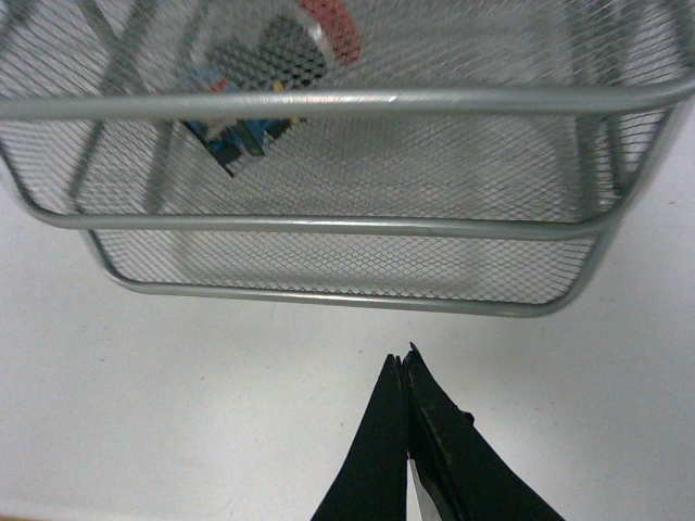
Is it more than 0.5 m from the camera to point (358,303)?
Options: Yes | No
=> No
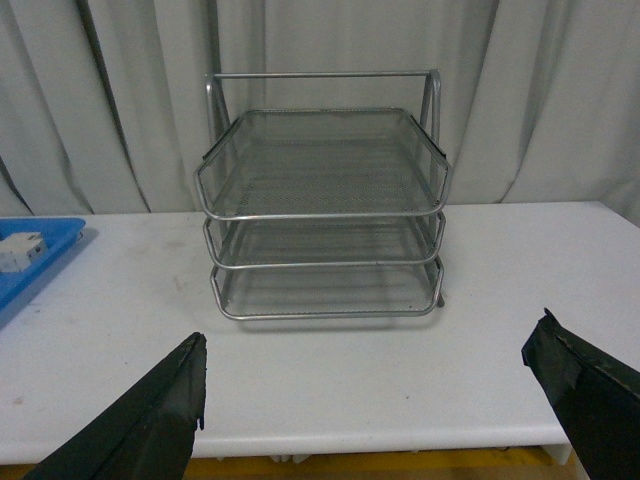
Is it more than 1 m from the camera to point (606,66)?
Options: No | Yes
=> No
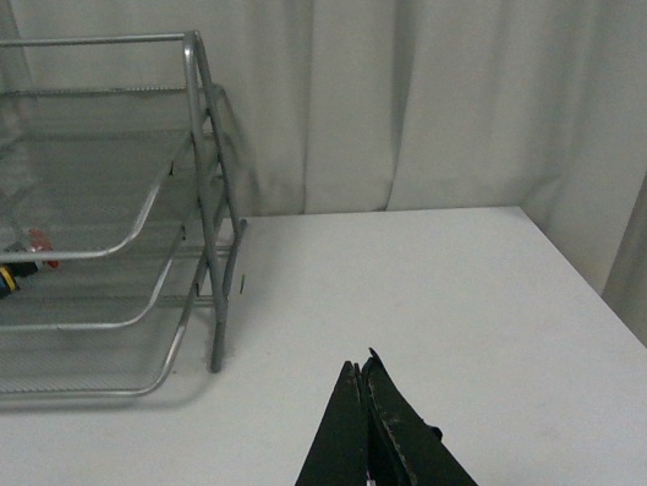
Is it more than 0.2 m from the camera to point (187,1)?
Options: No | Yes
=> Yes
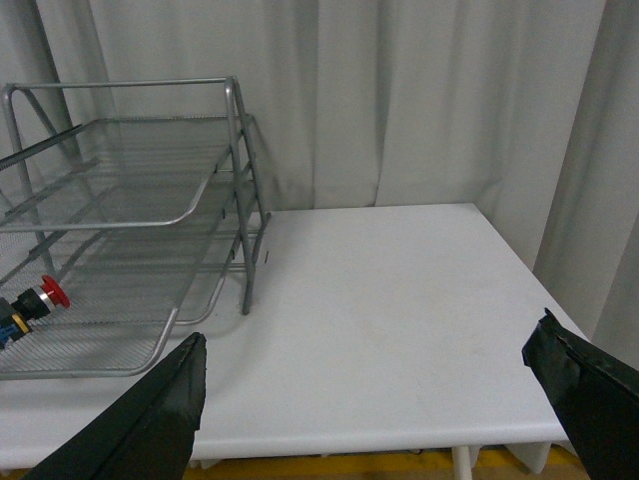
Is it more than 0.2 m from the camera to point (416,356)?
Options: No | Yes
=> Yes
